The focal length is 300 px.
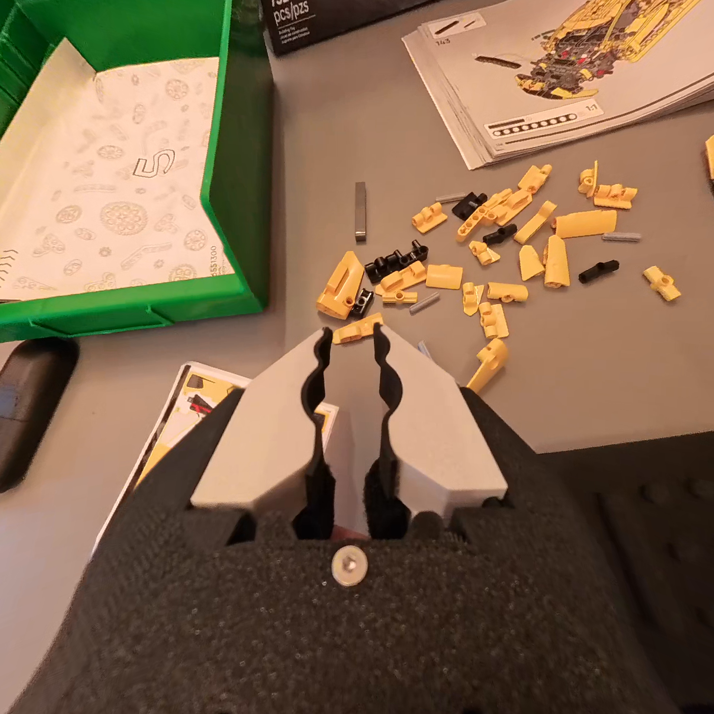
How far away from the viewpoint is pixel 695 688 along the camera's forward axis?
0.390 ft

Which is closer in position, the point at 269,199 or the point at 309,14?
the point at 269,199

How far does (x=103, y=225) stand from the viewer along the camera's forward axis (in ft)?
0.732

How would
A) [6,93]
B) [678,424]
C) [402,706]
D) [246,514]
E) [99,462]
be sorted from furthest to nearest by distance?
[6,93] > [99,462] > [678,424] > [246,514] > [402,706]

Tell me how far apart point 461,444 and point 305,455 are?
0.128 ft

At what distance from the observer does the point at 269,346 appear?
0.708 ft

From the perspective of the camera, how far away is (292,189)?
10.24 inches

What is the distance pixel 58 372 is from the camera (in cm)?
21.8

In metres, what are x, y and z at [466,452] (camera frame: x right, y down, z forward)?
(0.027, 0.023, 0.074)

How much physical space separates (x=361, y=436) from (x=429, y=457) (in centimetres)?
12.1

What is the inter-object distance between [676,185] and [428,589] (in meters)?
0.327

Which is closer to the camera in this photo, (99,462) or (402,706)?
(402,706)

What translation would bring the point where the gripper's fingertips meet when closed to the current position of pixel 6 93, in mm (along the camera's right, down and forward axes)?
(-273, -191, 80)

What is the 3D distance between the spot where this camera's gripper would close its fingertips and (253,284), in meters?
0.077

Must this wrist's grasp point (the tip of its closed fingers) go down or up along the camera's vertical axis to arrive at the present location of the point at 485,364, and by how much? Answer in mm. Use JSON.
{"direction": "down", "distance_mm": 19}

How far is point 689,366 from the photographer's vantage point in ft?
0.594

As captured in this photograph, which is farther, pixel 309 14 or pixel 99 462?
pixel 309 14

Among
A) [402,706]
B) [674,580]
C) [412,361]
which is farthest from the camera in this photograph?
[674,580]

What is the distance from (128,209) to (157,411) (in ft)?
0.514

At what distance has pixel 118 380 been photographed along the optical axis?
0.720 ft

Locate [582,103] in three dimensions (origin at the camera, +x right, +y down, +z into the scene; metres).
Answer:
(0.189, -0.212, 0.250)

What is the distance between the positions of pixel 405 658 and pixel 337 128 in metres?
0.346

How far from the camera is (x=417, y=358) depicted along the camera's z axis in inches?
4.28

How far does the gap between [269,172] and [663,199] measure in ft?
0.998

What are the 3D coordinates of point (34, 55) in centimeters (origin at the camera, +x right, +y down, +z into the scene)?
(-27.8, -25.9, 25.8)

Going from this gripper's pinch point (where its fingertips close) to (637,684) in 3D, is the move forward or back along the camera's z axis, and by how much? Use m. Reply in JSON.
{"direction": "back", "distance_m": 0.112}

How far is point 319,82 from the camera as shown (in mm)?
300
